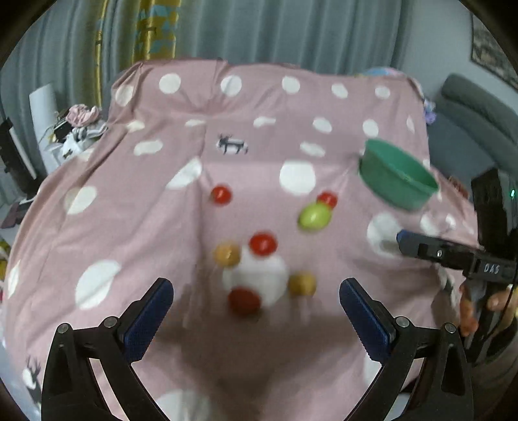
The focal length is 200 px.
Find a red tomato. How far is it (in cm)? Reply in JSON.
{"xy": [263, 243], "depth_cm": 20.6}
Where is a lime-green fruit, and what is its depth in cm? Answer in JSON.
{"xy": [315, 217], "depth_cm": 24.1}
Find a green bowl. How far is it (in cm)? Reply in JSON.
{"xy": [392, 173], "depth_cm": 29.1}
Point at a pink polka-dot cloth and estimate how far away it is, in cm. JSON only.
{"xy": [126, 215], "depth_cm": 22.9}
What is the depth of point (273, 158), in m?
0.386
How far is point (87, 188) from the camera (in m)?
0.249
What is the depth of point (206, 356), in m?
0.115
